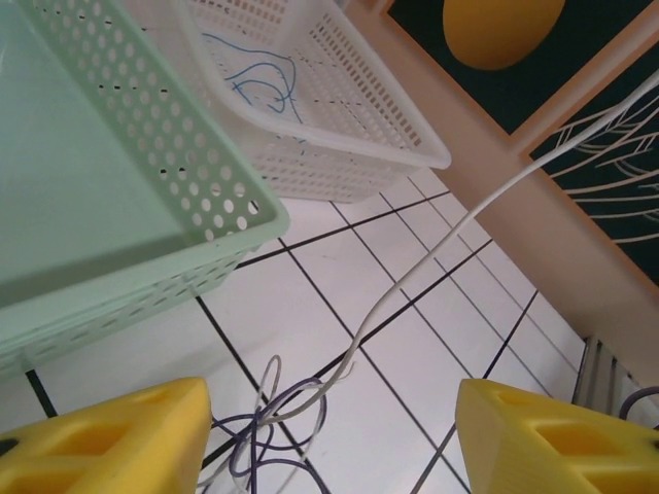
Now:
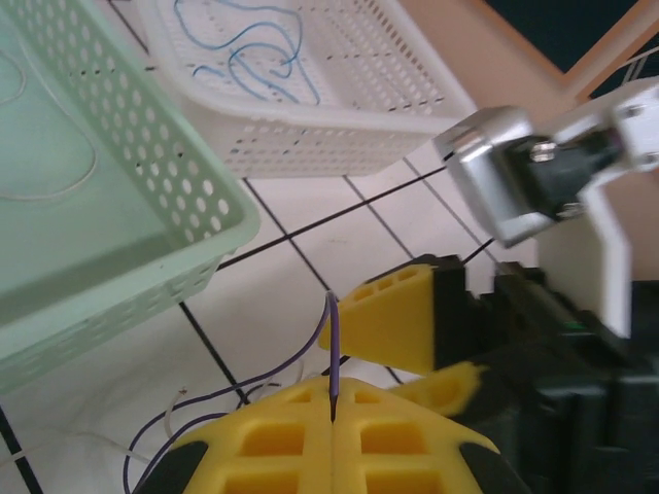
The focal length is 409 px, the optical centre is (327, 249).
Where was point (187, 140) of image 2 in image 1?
[225, 148]
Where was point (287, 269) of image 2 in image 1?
[289, 277]
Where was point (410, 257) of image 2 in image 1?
[391, 279]
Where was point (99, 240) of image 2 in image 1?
[123, 234]
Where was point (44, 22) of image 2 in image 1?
[82, 38]
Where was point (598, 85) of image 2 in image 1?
[536, 147]
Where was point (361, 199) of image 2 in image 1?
[346, 223]
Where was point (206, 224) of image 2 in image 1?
[231, 224]
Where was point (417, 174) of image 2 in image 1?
[391, 207]
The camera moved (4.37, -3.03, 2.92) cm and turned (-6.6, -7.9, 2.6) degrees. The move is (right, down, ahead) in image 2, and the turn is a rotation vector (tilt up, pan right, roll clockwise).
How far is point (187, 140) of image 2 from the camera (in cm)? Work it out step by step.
Same point in image 1: (225, 148)
Lens distortion: small
With the camera's turn undone = (225, 148) rotated by (6.6, 7.9, -2.6) degrees = (275, 103)
Parallax in x = 275 - 187 = 88 px
Pixels from centre = 275 - 327 = -52 px
Depth = (focal length · move right - pixels from centre · move ahead) / parallax = (409 · 4.37 - (-52) · 2.92) / 88 = (1787.33 - (-151.84)) / 88 = 1939.17 / 88 = 22.0 cm
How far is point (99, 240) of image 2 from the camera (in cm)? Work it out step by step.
Same point in image 1: (123, 234)
Lens distortion: small
With the camera's turn undone = (123, 234) rotated by (6.6, 7.9, -2.6) degrees = (186, 196)
Parallax in x = 186 - 99 = 87 px
Pixels from centre = 186 - 327 = -141 px
Depth = (focal length · move right - pixels from centre · move ahead) / parallax = (409 · 4.37 - (-141) · 2.92) / 87 = (1787.33 - (-411.72)) / 87 = 2199.05 / 87 = 25.3 cm
